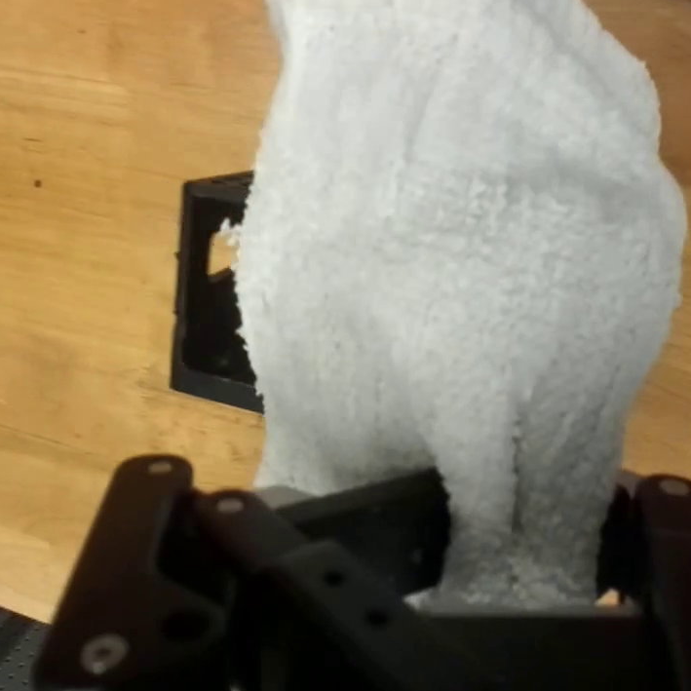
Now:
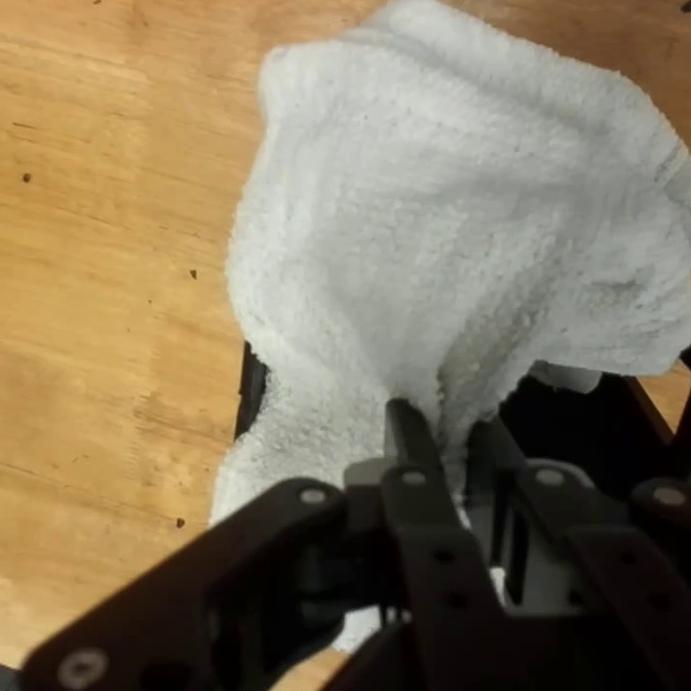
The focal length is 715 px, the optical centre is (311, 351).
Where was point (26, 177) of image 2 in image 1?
[38, 183]
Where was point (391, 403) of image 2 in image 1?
moved
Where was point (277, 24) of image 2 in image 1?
[225, 35]
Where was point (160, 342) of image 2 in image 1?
[154, 318]
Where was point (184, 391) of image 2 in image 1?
hidden
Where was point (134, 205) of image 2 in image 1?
[123, 199]
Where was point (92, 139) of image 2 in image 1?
[86, 146]
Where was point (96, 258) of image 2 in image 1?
[97, 248]
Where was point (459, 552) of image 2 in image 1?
on the gripper
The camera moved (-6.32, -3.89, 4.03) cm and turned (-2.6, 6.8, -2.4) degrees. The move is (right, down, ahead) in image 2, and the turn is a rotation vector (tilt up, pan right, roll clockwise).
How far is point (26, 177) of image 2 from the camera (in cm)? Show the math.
In image 1: (38, 183)
Lens distortion: small
Without the rotation = (38, 183) rotated by (2.6, -6.8, 2.4) degrees = (-60, 124)
Shift in x = -60 - 26 = -86 px
Pixels from centre = -60 - 311 = -371 px
Depth = (focal length * move right - pixels from centre * move ahead) / shift = (715 * (-6.32) - (-371) * 4.03) / (-86) = (-4518.8 - (-1495.13)) / (-86) = -3023.67 / (-86) = 35.2 cm
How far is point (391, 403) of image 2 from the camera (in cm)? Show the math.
In image 1: it moved, so can't triangulate
Estimated depth ~ 16.2 cm
